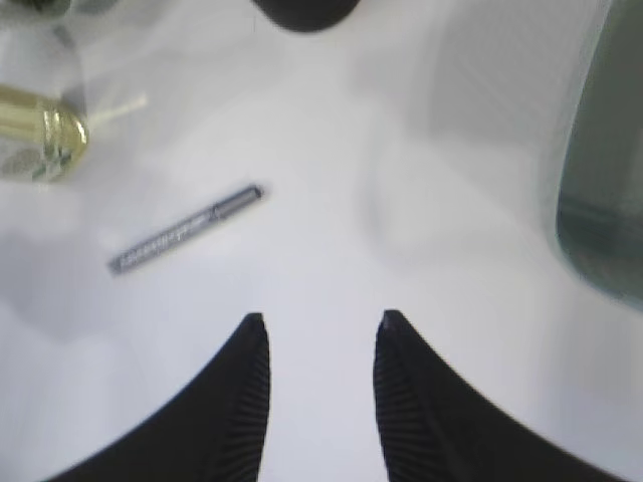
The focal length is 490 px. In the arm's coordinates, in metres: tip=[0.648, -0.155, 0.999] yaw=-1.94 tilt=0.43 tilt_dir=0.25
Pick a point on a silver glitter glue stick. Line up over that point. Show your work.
Silver glitter glue stick: pixel (222, 210)
Spot straight below the gripper: (395, 236)
Gap right in the picture ~ -0.119 m
Gap up in the picture ~ 0.016 m
Picture right, in the arm's axes = (cos(yaw), sin(yaw)) = (cos(-1.94), sin(-1.94)) = (-0.361, -0.933)
Picture up, in the arm's axes = (-sin(yaw), cos(yaw)) = (0.933, -0.361)
Move = gap right * picture right + gap up * picture up = -0.119 * (-0.361, -0.933) + 0.016 * (0.933, -0.361) = (0.058, 0.105) m
Target = tip + move = (0.648, -0.155) + (0.058, 0.105) = (0.706, -0.050) m
Length of the move = sqrt(0.058**2 + 0.105**2) = 0.120 m
Already lined up (within 0.02 m)? 0.120 >= 0.02, so no
